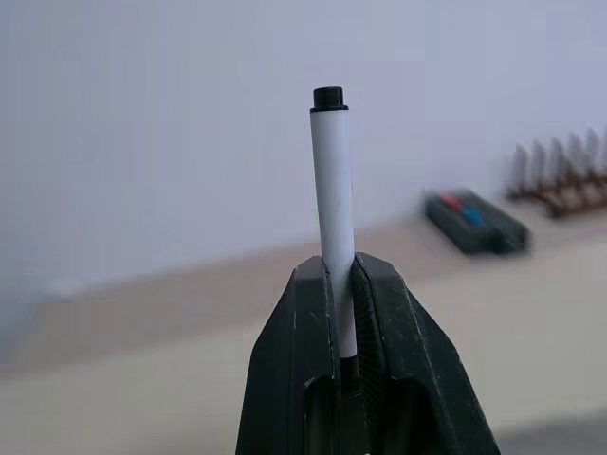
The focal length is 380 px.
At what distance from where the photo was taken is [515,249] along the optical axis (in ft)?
1.651

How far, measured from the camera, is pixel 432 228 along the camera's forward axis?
0.613 metres

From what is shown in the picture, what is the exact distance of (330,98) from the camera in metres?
0.089

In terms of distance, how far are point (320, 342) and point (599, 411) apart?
329 mm

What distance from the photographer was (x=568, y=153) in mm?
672

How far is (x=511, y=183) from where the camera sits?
2.212 feet

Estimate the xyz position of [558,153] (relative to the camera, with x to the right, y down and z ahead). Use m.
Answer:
(0.471, -0.143, 0.669)

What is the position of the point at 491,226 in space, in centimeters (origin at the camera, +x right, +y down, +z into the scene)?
(26.5, -0.7, 51.2)

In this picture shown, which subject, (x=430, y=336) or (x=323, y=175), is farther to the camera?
(x=323, y=175)

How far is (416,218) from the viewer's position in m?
0.659

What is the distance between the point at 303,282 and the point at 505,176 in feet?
2.310

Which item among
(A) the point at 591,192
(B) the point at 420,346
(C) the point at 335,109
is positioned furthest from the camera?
(A) the point at 591,192

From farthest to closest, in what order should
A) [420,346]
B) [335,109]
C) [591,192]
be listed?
[591,192], [335,109], [420,346]

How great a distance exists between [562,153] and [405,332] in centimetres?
77.3

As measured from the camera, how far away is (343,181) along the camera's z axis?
9.2cm

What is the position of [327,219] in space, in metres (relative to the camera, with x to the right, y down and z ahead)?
(0.007, -0.003, 0.094)

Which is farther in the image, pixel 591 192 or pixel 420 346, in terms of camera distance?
pixel 591 192

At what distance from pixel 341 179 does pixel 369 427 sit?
55mm

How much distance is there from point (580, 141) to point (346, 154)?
778mm

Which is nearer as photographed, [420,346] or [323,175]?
[420,346]

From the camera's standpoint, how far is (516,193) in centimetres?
66.3

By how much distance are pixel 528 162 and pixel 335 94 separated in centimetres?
71.0

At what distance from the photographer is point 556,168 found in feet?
2.218
